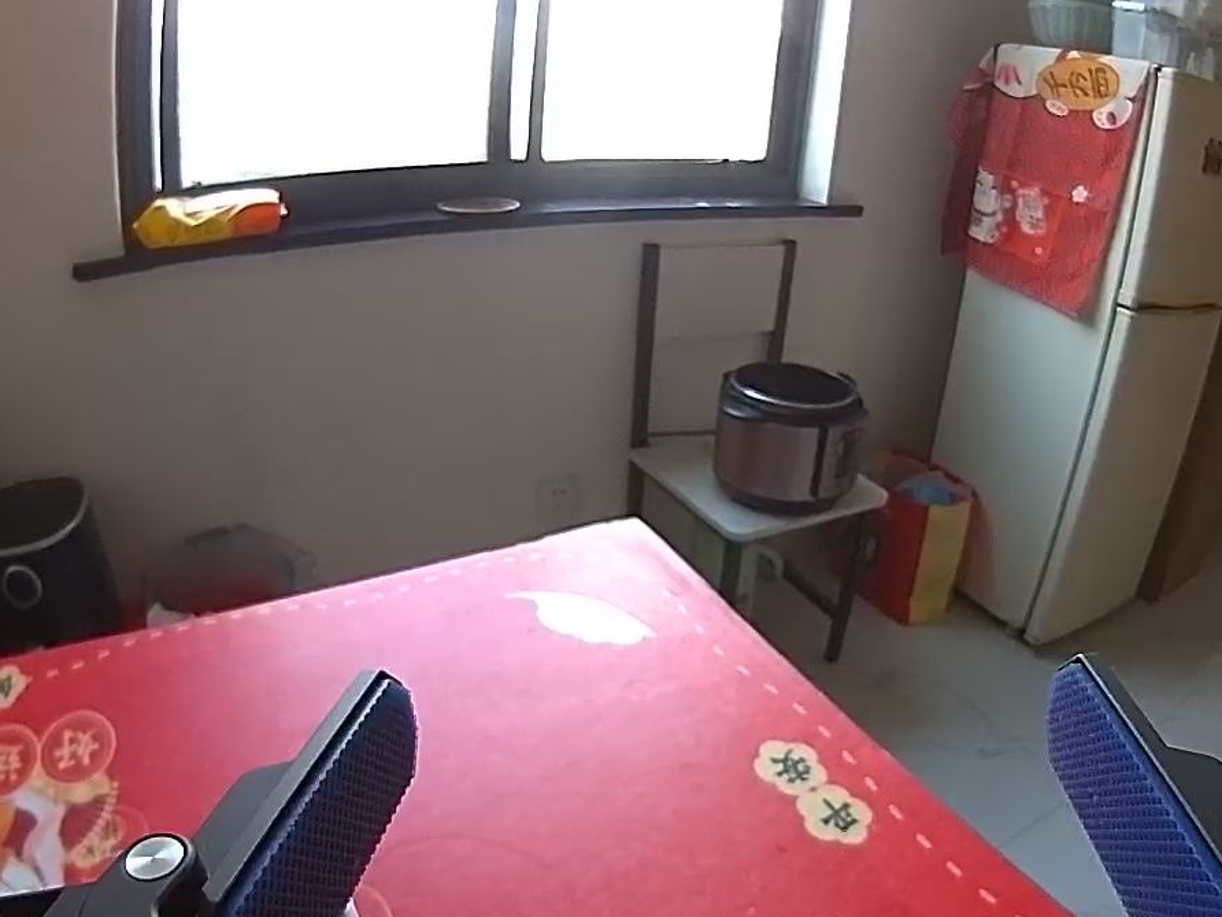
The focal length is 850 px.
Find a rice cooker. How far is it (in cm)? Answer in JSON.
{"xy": [782, 437], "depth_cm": 145.9}
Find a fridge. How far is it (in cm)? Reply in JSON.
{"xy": [1092, 369], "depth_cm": 165.3}
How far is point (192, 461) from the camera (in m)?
1.222
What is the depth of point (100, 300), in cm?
104.3
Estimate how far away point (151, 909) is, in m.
0.061
